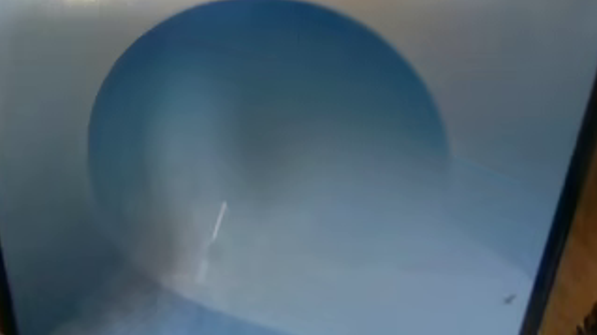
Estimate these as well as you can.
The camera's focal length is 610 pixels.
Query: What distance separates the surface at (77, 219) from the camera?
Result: 8.0 centimetres
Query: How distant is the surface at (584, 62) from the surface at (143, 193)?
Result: 5.5 centimetres
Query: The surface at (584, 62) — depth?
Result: 6.8 centimetres
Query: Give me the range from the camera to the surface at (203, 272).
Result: 8.3 centimetres
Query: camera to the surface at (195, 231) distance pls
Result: 8.0 centimetres
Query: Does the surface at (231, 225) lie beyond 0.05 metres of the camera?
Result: yes
